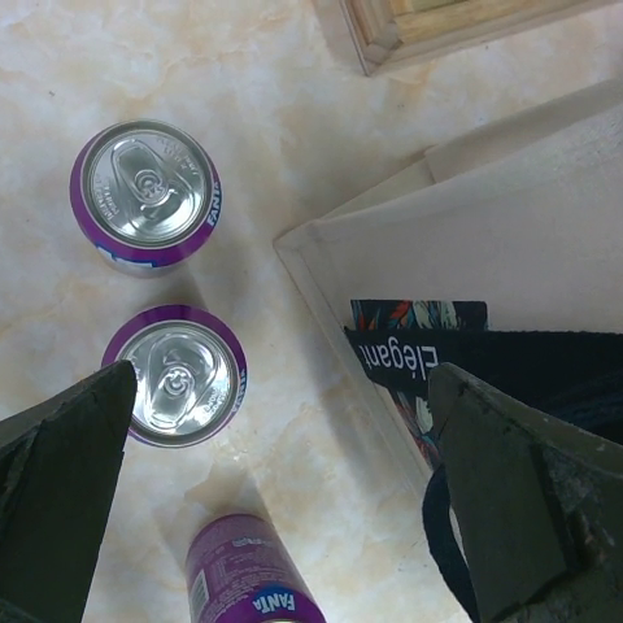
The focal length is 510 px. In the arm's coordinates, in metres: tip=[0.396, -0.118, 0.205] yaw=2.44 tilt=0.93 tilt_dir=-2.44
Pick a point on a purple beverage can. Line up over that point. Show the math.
Purple beverage can: pixel (242, 574)
Where the gripper would land: (248, 362)
Error right in the image: about 0.002 m
Error up in the image: about -0.109 m
Image right, in the arm's axes = (cos(yaw), sin(yaw)) = (cos(2.44), sin(2.44)) = (-0.764, 0.645)
Image up, in the arm's axes = (-sin(yaw), cos(yaw)) = (-0.645, -0.764)
Move = error right * image right + error up * image up = 0.002 * (-0.764, 0.645) + (-0.109) * (-0.645, -0.764) = (0.069, 0.085) m
New position = tip + move = (0.396, -0.118) + (0.069, 0.085) = (0.465, -0.033) m
Length of the move = sqrt(0.069^2 + 0.085^2) = 0.109 m
Lined up to begin with (within 0.02 m)? 0.109 >= 0.02, so no
